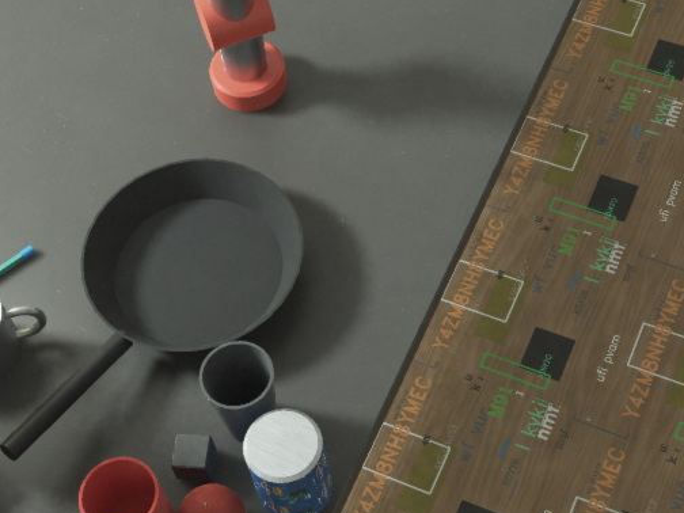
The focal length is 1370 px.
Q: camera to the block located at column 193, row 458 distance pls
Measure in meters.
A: Roughly 1.35 m.
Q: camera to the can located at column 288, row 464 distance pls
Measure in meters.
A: Roughly 1.26 m.
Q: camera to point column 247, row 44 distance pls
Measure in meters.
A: Roughly 1.53 m.
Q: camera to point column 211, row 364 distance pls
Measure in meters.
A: Roughly 1.33 m.
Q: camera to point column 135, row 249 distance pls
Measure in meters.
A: Roughly 1.52 m.
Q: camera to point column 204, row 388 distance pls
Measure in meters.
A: Roughly 1.30 m.
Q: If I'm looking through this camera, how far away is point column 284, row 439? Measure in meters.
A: Roughly 1.27 m.
